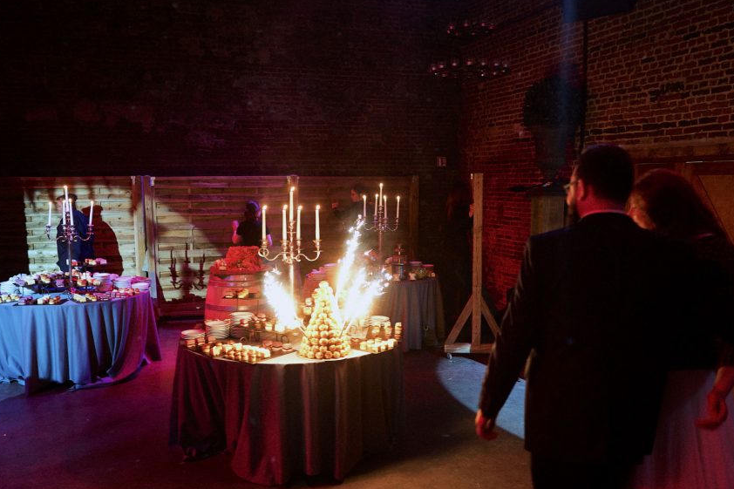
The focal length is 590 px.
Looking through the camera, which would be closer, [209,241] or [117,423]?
[117,423]

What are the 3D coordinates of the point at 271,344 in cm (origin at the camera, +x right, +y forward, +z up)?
(-63, 390, -66)

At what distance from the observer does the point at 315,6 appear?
907 centimetres

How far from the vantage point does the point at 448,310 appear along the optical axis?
8.37 meters

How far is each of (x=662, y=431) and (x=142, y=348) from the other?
5.10 m

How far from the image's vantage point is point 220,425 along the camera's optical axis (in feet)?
13.2

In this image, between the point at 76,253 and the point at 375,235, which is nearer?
the point at 76,253

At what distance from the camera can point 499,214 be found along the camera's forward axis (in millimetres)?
8729

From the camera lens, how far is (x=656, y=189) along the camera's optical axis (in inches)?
89.4

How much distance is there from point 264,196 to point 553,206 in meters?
4.23

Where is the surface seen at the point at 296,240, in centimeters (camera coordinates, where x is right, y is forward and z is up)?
(-42, 359, 3)

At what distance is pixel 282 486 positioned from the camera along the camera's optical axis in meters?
3.66

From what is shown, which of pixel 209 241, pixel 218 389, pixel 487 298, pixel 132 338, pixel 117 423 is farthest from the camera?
pixel 209 241

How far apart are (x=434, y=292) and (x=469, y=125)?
3687 millimetres

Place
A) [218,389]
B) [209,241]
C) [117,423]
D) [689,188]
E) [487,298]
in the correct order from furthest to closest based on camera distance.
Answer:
1. [209,241]
2. [487,298]
3. [117,423]
4. [218,389]
5. [689,188]

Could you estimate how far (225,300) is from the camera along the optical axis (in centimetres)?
554

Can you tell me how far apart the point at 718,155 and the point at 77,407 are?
6094mm

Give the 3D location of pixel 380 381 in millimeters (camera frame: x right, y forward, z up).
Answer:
(90, 3940, -913)

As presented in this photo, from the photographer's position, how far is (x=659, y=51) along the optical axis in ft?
19.8

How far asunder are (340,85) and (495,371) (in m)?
8.07

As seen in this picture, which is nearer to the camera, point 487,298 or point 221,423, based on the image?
point 221,423

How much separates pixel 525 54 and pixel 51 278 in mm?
6416

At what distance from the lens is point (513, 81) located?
835 cm
